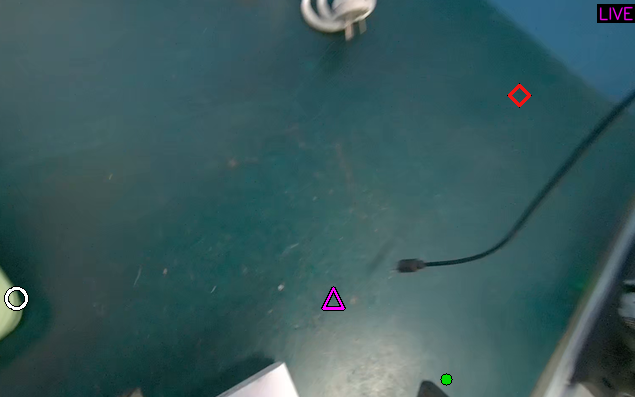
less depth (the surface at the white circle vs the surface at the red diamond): the surface at the white circle
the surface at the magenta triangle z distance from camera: 21.1 centimetres
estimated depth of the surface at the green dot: 21.3 centimetres
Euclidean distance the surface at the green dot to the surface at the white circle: 28.9 centimetres
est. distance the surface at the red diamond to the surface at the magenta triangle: 33.5 centimetres
